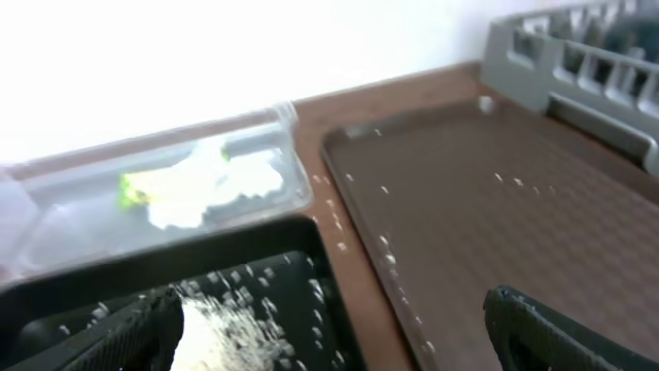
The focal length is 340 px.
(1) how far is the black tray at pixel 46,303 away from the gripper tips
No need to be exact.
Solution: 31 cm.
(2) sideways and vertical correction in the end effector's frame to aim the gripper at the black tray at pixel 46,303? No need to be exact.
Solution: Left 24 cm and down 14 cm.
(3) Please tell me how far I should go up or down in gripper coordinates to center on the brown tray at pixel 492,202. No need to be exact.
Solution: Down 9 cm.
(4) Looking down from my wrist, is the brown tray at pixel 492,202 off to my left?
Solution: Nope.
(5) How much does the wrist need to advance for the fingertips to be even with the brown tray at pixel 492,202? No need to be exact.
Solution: 23 cm.
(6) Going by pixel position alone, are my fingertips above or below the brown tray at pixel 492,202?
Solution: Below.
